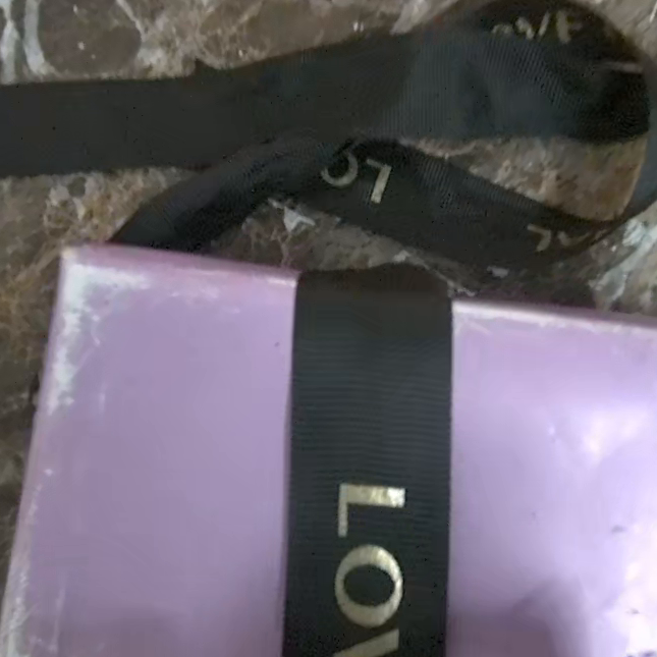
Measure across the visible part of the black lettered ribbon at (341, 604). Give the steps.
Real size ≈ 2.5 cm
Edges: (284, 602), (447, 608)
Size in the image = √((447 − 284)² + (608 − 602)²) = 163 px
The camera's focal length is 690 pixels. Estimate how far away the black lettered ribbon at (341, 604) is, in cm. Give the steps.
Distance from the camera = focal length × real size / size in the image = 690 × 2.5 / 163 = 10.6 cm
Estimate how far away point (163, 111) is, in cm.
19.2
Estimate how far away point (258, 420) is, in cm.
10.7
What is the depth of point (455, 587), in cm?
10.6
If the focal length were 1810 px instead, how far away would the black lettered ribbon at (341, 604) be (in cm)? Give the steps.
Distance from the camera = focal length × real size / size in the image = 1810 × 2.5 / 163 = 27.8 cm
